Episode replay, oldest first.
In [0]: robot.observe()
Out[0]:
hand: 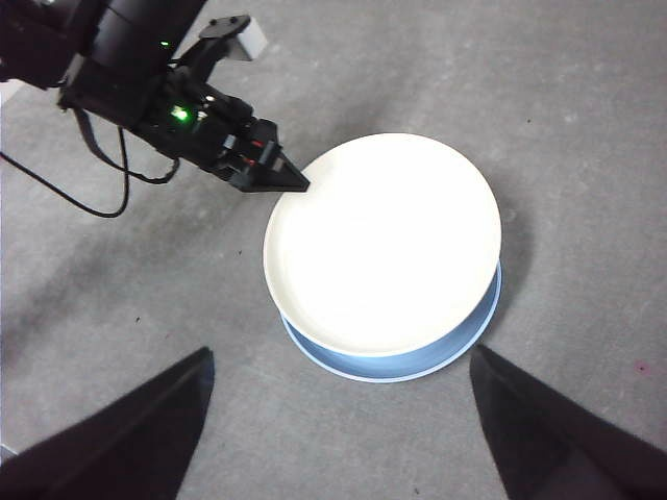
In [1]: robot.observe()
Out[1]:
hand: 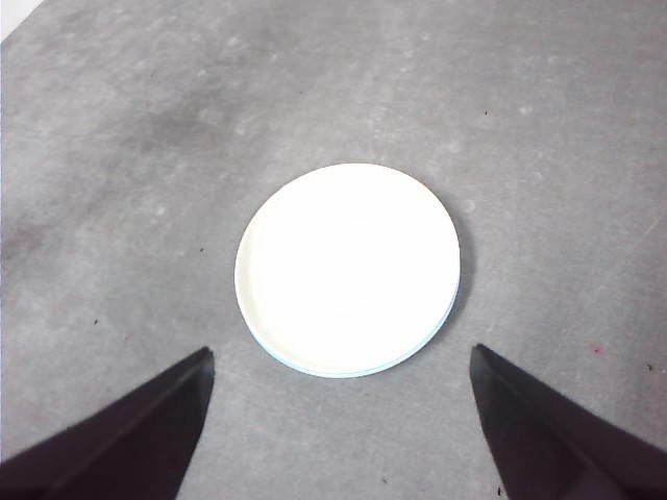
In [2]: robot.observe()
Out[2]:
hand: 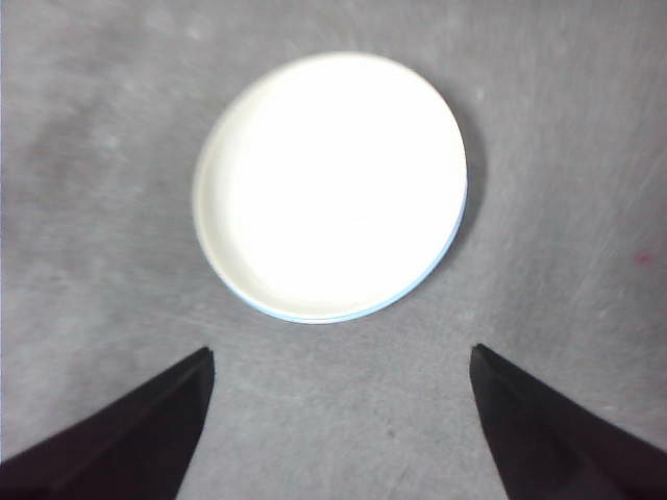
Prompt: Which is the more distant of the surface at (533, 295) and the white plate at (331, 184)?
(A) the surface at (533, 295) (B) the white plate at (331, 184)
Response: B

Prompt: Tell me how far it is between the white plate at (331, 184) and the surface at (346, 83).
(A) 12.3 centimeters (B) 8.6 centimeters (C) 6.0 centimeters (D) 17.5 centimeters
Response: B

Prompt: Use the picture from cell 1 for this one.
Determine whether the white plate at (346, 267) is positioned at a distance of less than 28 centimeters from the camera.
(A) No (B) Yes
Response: A

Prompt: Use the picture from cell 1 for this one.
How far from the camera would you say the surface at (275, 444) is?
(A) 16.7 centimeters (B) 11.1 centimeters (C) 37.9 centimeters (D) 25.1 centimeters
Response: C

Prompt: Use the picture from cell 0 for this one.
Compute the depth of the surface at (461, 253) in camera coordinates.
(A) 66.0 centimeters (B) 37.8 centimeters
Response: B

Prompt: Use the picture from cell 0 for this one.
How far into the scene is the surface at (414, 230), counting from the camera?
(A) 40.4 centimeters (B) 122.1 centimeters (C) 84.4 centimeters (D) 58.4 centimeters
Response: A

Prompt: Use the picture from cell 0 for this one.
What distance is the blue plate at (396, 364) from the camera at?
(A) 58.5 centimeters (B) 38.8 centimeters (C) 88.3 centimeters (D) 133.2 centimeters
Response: B

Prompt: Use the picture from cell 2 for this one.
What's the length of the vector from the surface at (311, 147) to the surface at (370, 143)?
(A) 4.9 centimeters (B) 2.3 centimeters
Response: A

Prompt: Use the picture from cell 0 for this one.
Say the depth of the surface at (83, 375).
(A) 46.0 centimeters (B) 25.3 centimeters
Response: A

